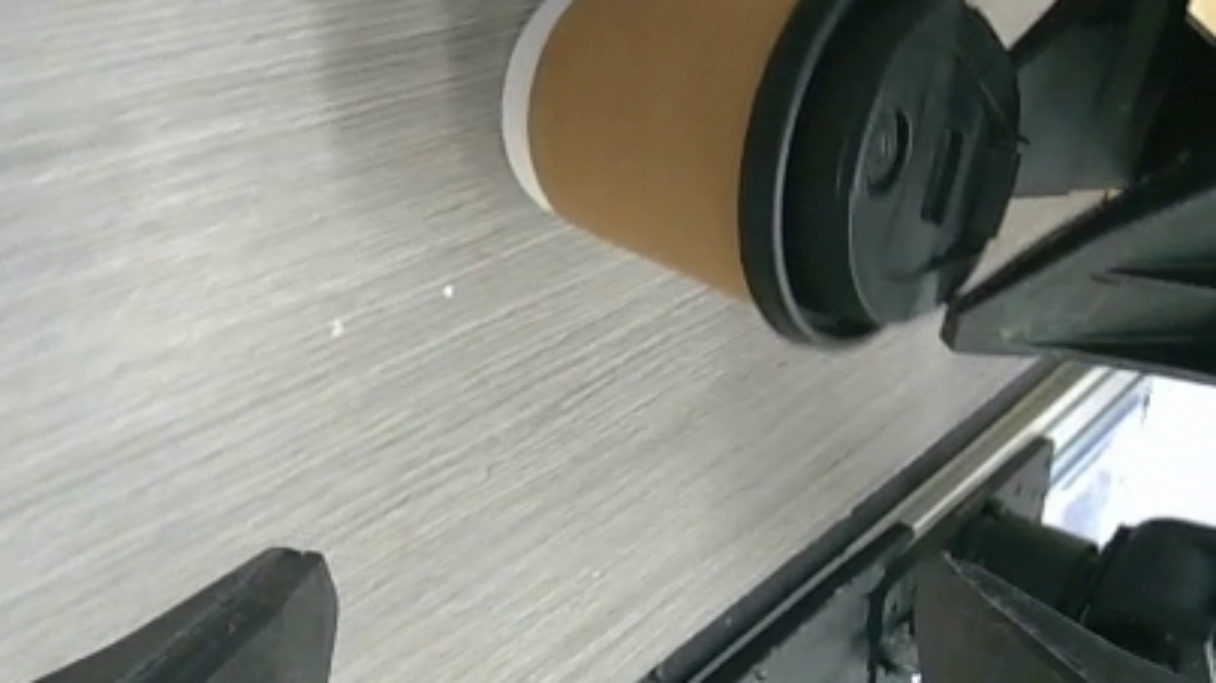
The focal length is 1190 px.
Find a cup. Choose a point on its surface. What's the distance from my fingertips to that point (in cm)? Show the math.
Where the fingertips would meet: pixel (620, 570), depth: about 14.9 cm
Cup: pixel (645, 133), depth: about 25.9 cm
Ahead = object depth - fingertip depth = 25.9 - 14.9 = 11.0 cm
Right of the fingertips: about 0.3 cm
Down from the fingertips: about -8.2 cm
Distance = sqrt(ahead^2 + right^2 + down^2) = sqrt(11.0^2 + 0.3^2 + (-8.2)^2) = 13.7 cm
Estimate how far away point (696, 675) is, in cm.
47.7
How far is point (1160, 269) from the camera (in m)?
0.263
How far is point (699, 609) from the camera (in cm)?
44.9
